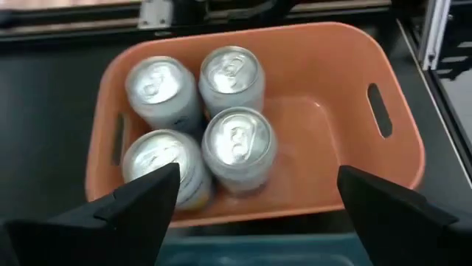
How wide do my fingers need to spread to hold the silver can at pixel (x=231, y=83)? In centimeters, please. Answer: about 6.1 centimeters
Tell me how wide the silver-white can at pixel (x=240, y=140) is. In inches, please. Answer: about 2.8 inches
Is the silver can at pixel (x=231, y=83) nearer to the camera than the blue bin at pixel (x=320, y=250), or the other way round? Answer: the silver can
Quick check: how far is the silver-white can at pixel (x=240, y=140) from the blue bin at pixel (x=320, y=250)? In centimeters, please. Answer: about 16.4 centimeters
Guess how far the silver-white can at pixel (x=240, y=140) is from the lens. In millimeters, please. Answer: about 199 millimeters
